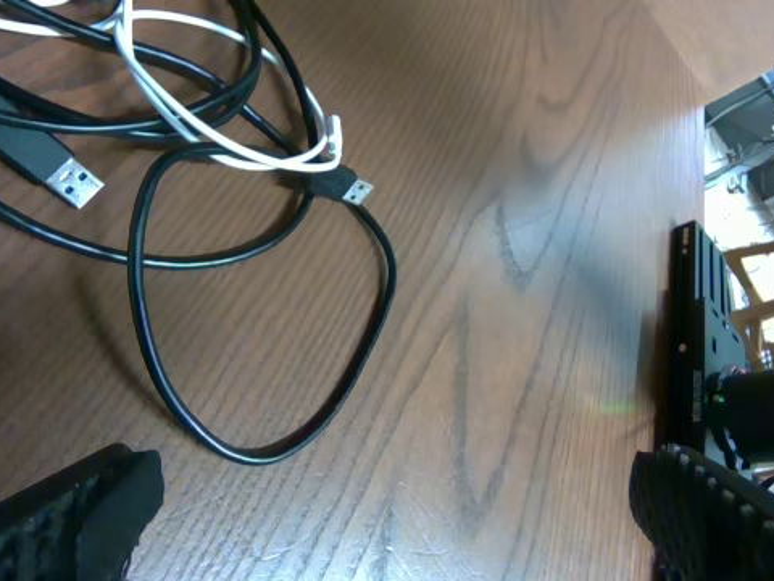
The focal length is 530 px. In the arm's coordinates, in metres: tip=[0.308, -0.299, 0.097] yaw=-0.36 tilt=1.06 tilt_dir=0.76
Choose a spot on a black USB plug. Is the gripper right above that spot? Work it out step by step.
Black USB plug: at (29, 150)
Spot straight below the gripper: (199, 502)
Error right in the picture ≈ -0.075 m
Error up in the picture ≈ 0.099 m
Picture right, in the arm's axes = (cos(yaw), sin(yaw)) = (cos(-0.36), sin(-0.36)) = (0.936, -0.352)
Picture up, in the arm's axes = (-sin(yaw), cos(yaw)) = (0.352, 0.936)
Move = error right × picture right + error up × picture up = -0.075 × (0.936, -0.352) + 0.099 × (0.352, 0.936) = (-0.035, 0.119) m
Target = tip + move = (0.308, -0.299) + (-0.035, 0.119) = (0.273, -0.180) m
Distance to move = √((-0.035)² + 0.119²) = 0.124 m
Lined up (within 0.02 m)? 0.124 ≥ 0.02, so no
